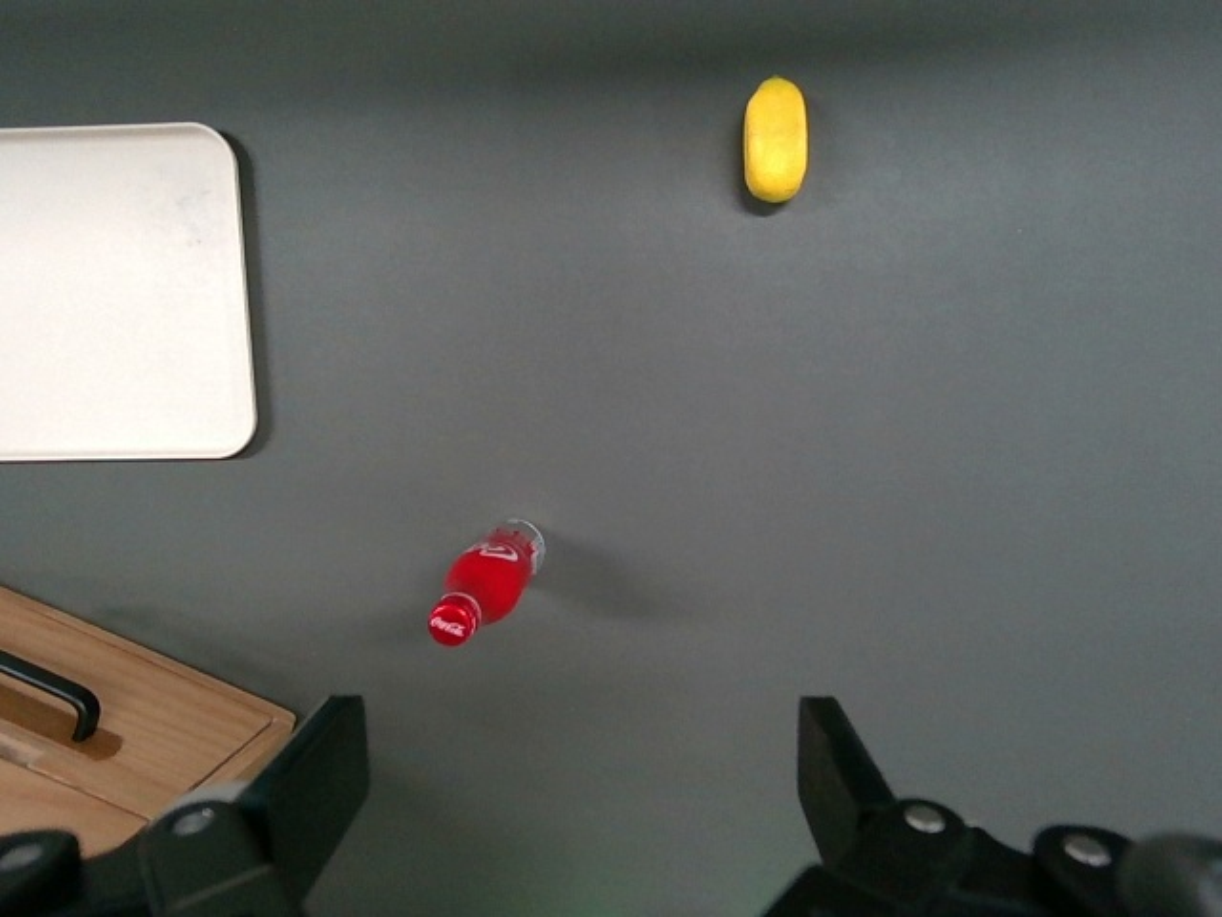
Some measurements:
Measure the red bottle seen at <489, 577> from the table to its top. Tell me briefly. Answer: It stands 17.0 cm high.
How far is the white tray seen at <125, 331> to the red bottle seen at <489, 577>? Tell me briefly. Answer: ~38.7 cm
